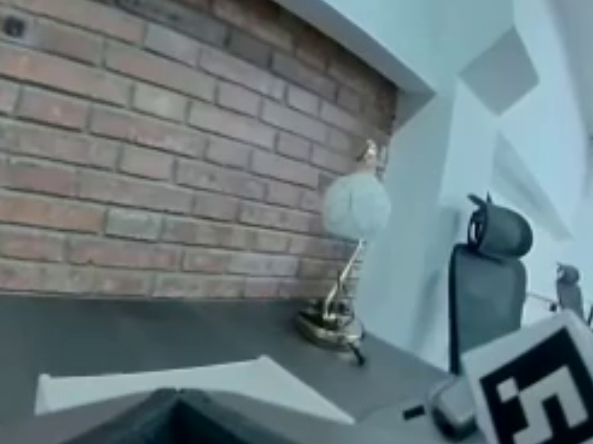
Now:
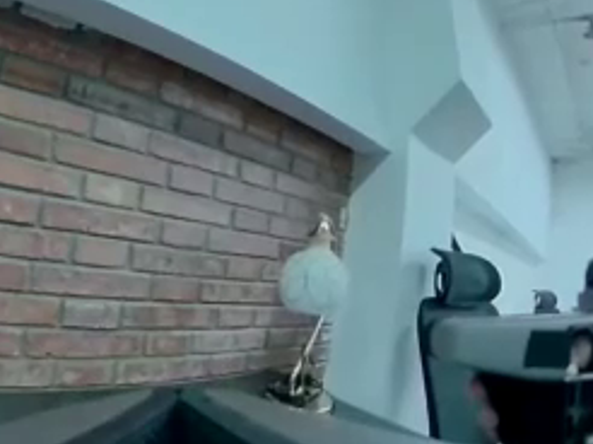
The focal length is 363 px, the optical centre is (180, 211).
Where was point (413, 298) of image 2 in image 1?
[446, 242]
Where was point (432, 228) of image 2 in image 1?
[470, 179]
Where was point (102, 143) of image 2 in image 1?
[152, 53]
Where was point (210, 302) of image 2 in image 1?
[249, 224]
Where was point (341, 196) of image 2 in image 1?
[383, 134]
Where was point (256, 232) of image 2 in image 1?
[298, 159]
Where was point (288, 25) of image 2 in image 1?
out of view
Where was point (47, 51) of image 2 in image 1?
out of view
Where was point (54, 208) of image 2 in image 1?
[102, 115]
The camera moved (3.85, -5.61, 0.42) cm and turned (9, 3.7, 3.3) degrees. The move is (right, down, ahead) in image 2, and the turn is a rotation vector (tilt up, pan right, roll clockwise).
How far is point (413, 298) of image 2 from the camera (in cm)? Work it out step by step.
Same point in image 1: (446, 242)
Lens distortion: too large to triangulate
Depth by eye ≈ 93.6 cm
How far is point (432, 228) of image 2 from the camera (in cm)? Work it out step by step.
Same point in image 1: (470, 179)
Lens distortion: too large to triangulate
Depth by eye ≈ 100.5 cm
